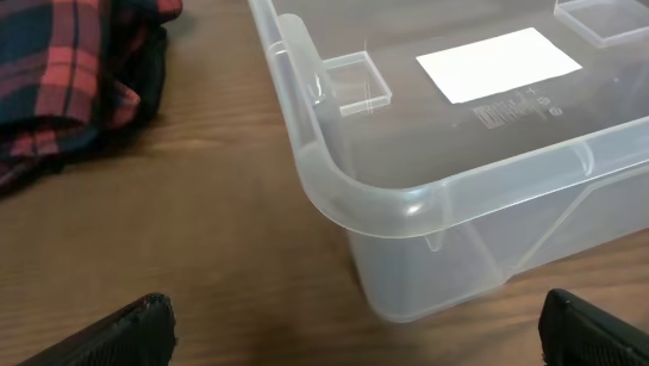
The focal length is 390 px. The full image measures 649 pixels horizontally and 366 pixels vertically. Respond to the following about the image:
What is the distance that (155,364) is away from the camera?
0.10 metres

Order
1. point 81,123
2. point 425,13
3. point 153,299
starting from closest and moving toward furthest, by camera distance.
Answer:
point 153,299 → point 81,123 → point 425,13

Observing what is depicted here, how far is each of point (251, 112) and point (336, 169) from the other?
0.797 feet

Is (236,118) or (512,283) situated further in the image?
(236,118)

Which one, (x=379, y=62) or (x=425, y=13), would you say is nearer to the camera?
(x=379, y=62)

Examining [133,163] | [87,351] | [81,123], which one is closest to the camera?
[87,351]

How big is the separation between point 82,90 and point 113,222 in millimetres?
91

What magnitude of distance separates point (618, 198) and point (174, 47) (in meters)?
0.41

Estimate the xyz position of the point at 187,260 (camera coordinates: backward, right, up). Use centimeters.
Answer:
(-24.9, -8.5, -4.8)

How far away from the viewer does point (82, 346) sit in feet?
0.24

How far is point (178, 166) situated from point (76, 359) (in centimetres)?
24.4

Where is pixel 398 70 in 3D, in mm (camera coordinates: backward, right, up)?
(-342, 67, 100)

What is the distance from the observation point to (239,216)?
0.869 feet

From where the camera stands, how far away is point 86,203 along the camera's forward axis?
0.29 meters

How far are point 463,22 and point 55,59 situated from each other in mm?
344

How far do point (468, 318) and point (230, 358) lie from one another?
128 millimetres

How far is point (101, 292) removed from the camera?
0.794ft

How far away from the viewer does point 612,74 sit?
30.7 cm

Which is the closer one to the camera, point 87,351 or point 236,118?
point 87,351

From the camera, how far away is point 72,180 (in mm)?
305

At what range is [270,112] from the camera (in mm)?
327

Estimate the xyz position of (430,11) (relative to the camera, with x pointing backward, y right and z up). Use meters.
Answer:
(-0.397, 0.112, 0.181)

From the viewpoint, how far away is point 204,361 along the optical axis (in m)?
0.21
